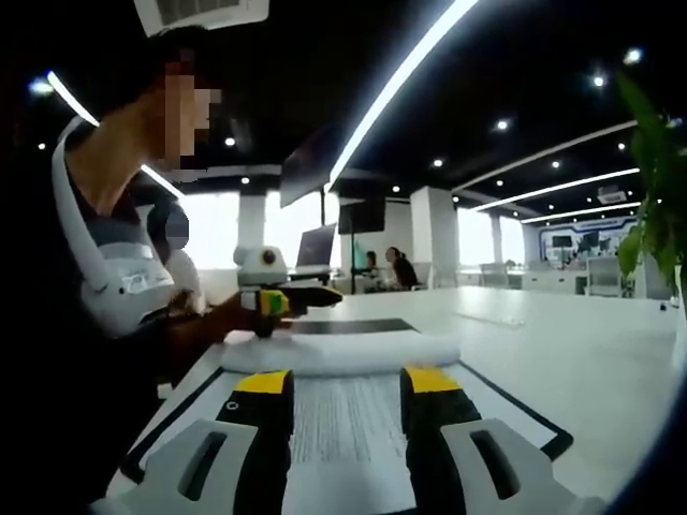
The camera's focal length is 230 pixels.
the surface at <514, 249> minus the surface at <308, 119> depth: 237cm
the surface at <207, 231> minus the surface at <368, 409> depth: 402cm
the surface at <348, 308> minus the surface at <369, 411> depth: 54cm
